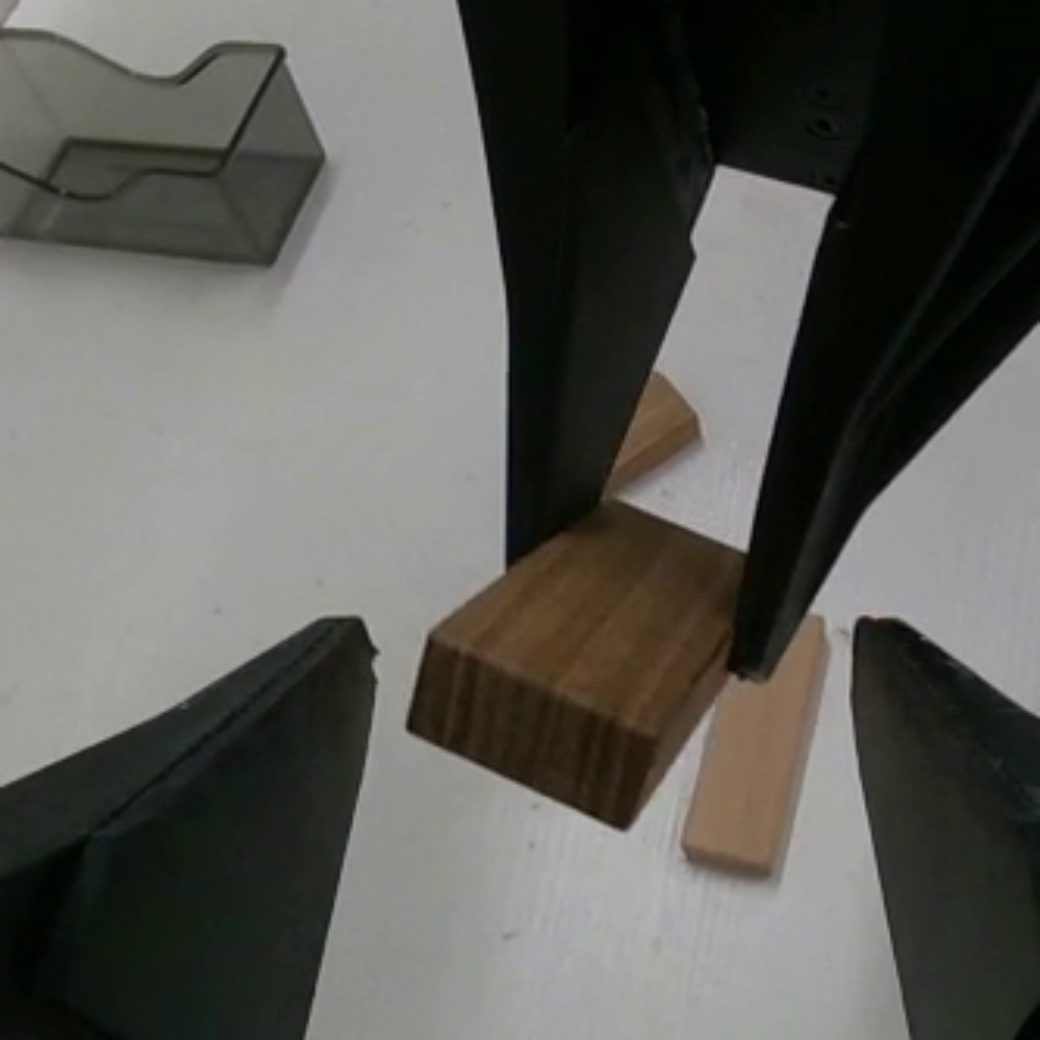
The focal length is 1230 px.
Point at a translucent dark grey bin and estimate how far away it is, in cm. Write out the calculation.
Location: (82, 151)
Endpoints: (112, 249), (123, 68)
Size in pixels = sqrt((123 - 112)^2 + (249 - 68)^2) = 181 px
True size: about 9.0 cm
Distance from the camera = focal length * true size / size in pixels = 1230 * 9.0 / 181 = 61.2 cm
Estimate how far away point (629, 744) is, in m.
0.14
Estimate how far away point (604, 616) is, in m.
0.16
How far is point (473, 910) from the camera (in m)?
0.40
